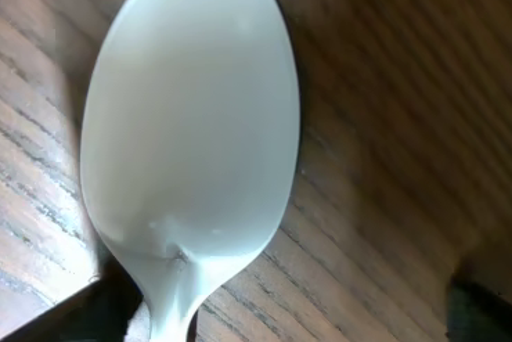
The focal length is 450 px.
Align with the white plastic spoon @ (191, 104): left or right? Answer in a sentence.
The white plastic spoon @ (191, 104) is positioned to the gripper's left.
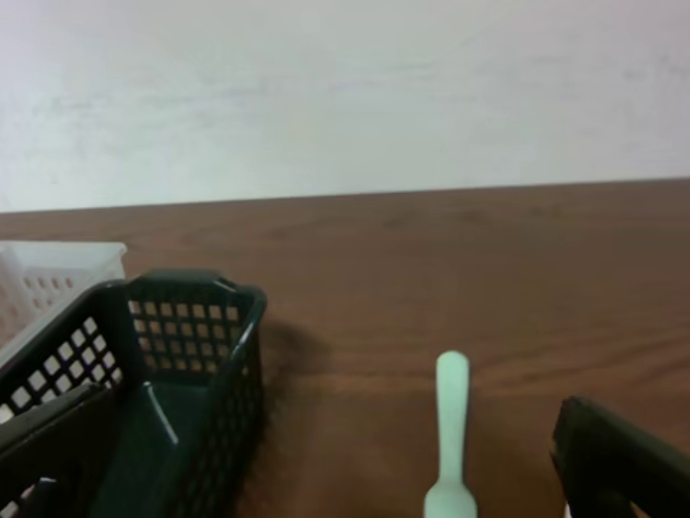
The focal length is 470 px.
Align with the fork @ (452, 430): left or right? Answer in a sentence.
The fork @ (452, 430) is positioned to the gripper's right.
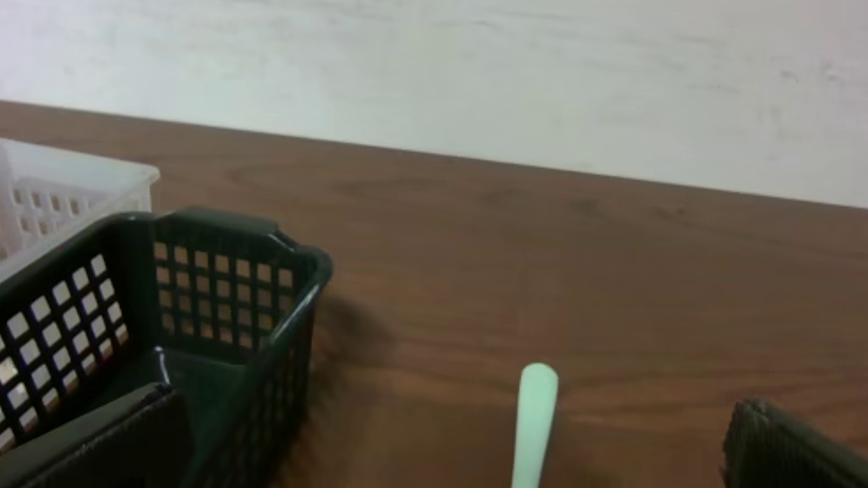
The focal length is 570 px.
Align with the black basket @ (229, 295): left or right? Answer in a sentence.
The black basket @ (229, 295) is positioned to the gripper's left.
